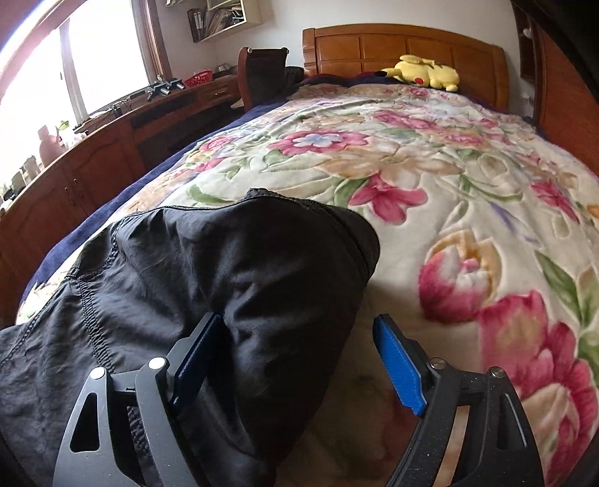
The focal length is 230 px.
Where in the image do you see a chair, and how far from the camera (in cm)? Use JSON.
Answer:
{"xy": [262, 75], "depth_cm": 90.8}

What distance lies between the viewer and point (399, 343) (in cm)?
8.7

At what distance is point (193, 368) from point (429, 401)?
0.272ft

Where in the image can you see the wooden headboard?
(404, 47)

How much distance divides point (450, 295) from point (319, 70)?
4.998ft

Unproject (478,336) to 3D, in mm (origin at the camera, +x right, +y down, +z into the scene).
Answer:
(120, 51, 124)

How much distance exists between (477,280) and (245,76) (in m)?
1.13

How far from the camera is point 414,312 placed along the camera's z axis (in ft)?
0.49

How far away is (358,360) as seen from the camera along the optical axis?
0.13 m

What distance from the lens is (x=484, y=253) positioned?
0.17 m

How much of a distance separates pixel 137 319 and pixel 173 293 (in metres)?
0.04

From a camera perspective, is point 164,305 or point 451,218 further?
point 451,218

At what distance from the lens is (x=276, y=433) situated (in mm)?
81

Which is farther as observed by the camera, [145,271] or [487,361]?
[145,271]

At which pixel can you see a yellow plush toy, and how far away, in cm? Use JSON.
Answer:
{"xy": [427, 73], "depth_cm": 77.5}

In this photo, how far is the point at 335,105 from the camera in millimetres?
660

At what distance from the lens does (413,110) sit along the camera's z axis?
0.61 metres

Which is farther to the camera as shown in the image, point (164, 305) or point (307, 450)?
point (164, 305)

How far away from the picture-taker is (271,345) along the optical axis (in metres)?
0.09

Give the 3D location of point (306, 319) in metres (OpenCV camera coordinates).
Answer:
(0.003, 0.025, 0.100)
